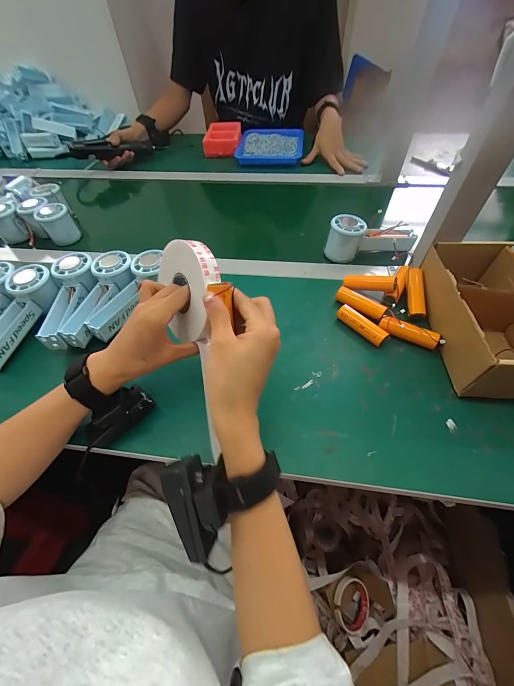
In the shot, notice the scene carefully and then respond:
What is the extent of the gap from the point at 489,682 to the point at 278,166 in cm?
119.0

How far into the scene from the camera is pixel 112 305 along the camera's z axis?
14.88 inches

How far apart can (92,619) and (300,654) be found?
14.4 centimetres

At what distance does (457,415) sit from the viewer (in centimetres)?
30.6

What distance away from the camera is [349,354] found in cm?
35.9

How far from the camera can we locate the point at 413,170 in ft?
2.247

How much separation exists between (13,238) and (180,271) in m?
0.507

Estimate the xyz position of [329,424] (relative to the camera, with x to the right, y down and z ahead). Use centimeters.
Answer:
(8.1, 9.1, 30.6)

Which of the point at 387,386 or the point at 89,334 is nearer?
the point at 387,386

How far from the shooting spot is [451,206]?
34.5 cm

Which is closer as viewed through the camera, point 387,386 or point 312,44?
point 387,386

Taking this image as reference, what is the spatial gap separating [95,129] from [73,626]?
111.6 centimetres

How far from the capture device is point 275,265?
474 mm

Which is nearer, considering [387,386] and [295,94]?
[387,386]

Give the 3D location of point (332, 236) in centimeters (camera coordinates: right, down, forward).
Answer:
(12.6, -17.7, 45.6)

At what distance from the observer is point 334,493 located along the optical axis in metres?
0.710

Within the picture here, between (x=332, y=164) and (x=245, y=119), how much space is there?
1.337 feet

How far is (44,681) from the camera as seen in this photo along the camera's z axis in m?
0.154

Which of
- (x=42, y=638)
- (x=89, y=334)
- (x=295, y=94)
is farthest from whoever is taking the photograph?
(x=295, y=94)

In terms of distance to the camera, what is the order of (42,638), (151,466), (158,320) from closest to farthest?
1. (42,638)
2. (158,320)
3. (151,466)

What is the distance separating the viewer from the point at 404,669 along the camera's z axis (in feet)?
1.703

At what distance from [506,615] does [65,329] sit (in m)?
0.888

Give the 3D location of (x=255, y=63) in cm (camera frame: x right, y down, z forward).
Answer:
(-0.3, -79.0, 77.4)
